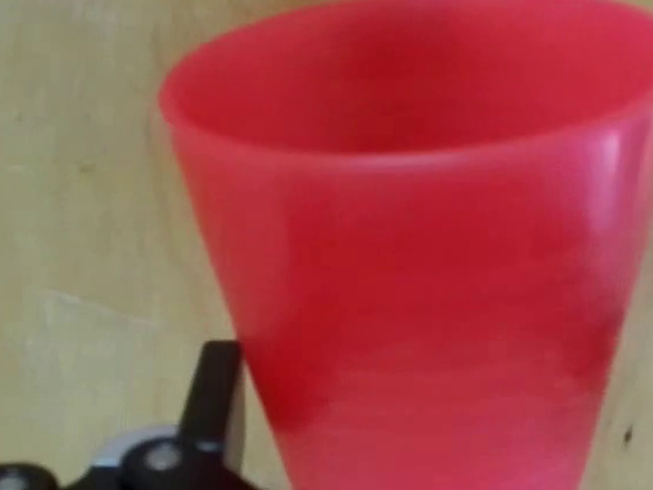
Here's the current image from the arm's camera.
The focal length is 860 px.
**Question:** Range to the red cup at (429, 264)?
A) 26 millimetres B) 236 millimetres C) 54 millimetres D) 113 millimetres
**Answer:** D

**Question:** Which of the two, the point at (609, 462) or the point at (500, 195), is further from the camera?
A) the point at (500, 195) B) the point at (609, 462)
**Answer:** B

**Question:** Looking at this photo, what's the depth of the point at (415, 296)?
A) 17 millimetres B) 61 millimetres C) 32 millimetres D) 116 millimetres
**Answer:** D

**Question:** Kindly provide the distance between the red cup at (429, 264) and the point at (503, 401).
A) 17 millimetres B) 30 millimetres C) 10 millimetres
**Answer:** B

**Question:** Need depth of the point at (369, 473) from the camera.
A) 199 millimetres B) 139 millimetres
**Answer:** B

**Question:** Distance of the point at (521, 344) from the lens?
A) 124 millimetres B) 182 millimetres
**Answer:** A

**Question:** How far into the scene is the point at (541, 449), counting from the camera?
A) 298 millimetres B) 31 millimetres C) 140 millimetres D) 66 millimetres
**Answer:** C

